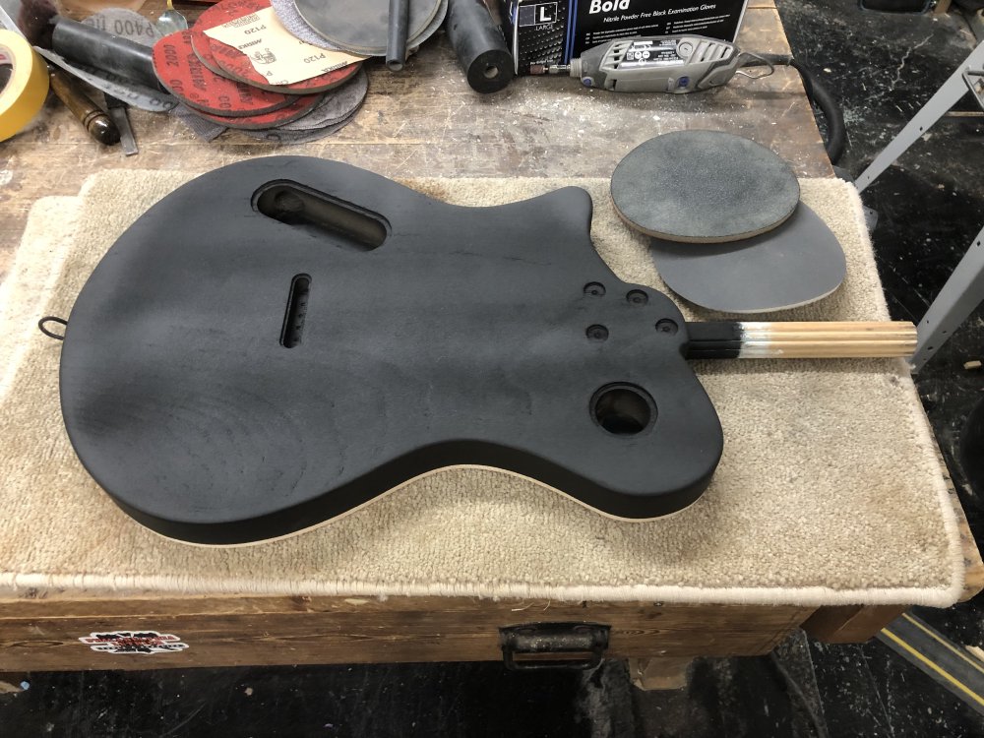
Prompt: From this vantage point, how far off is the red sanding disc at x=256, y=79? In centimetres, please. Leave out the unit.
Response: 85.3

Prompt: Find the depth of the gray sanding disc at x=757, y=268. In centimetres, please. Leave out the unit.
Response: 70.1

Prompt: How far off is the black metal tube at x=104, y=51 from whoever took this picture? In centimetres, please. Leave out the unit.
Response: 87.7

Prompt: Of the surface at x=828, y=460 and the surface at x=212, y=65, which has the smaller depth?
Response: surface at x=828, y=460

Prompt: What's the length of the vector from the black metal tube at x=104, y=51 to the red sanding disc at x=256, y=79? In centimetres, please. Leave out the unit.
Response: 15.9

